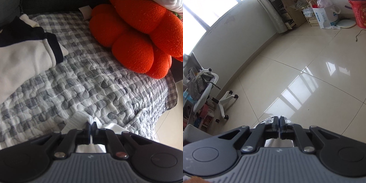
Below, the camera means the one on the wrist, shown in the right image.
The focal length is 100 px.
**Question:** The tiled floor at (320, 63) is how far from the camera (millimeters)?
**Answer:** 843 mm

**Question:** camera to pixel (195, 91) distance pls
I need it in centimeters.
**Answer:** 111.1 cm

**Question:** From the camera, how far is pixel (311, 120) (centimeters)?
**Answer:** 61.8 cm

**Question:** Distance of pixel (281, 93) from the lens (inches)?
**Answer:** 37.2 in

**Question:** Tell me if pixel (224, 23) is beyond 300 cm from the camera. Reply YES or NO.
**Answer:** NO

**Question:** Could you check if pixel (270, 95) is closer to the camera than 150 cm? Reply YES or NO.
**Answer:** YES

